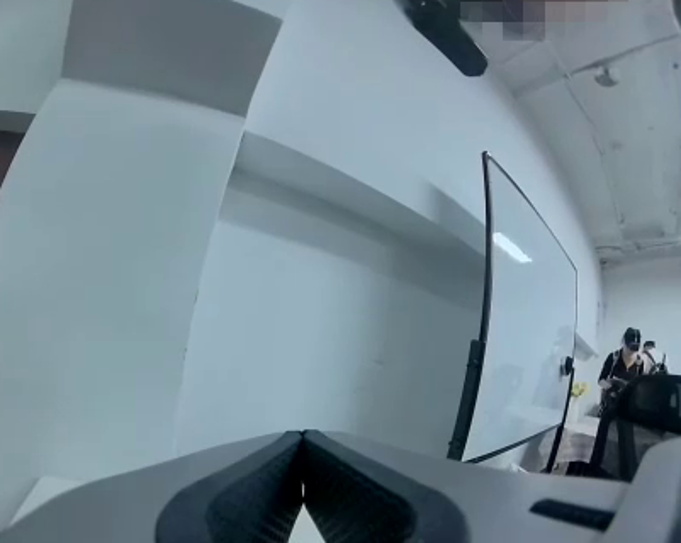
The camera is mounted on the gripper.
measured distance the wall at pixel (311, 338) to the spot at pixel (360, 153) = 50.4 centimeters
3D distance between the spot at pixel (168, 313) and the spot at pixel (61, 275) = 18.9 centimeters
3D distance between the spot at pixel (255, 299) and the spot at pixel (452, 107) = 111.6 centimeters
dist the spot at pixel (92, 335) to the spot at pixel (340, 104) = 75.4 centimeters
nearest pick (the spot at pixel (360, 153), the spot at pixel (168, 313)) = the spot at pixel (168, 313)
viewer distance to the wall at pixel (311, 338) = 67.5 centimeters
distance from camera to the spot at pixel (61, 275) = 25.9 centimeters
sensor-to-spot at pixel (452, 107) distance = 100.8 centimeters
